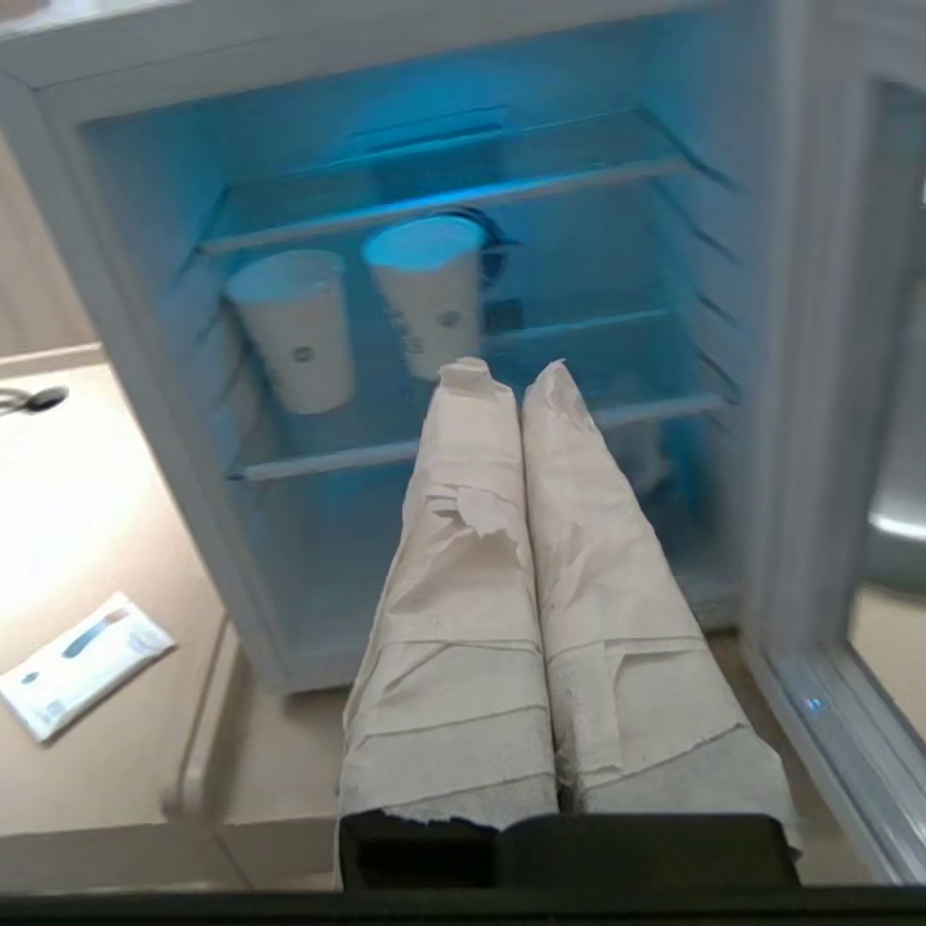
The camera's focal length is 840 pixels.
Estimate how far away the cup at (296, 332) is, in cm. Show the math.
Physical span: about 6.1 cm
Endpoints: (249, 337), (346, 328)
Apparent span = sqrt((346 - 249)^2 + (337 - 328)^2) = 97 px
Distance from the camera = focal length * physical span / apparent span = 840 * 6.1 / 97 = 52.8 cm
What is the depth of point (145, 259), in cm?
43.8
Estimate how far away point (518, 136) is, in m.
0.60
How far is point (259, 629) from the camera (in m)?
0.58
